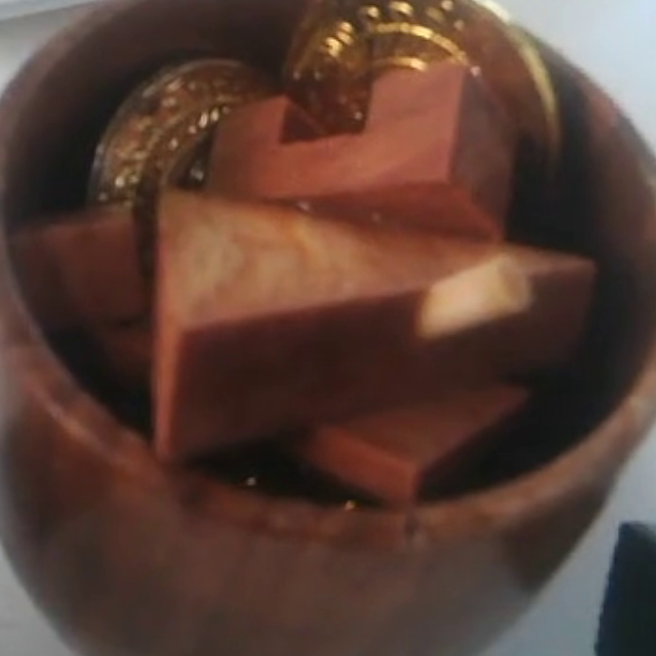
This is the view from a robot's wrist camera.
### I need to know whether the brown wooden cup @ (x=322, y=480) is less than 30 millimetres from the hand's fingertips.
Nope

